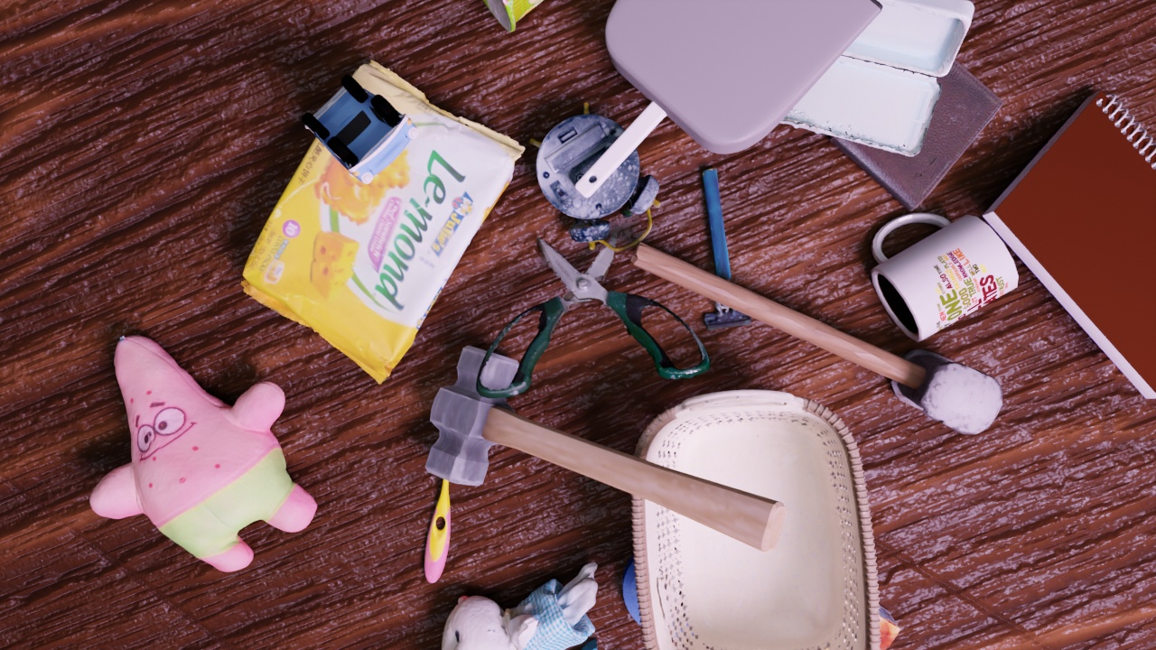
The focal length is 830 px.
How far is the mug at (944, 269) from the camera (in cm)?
71.8
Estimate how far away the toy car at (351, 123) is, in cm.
62.4
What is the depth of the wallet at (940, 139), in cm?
72.0
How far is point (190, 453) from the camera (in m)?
0.700
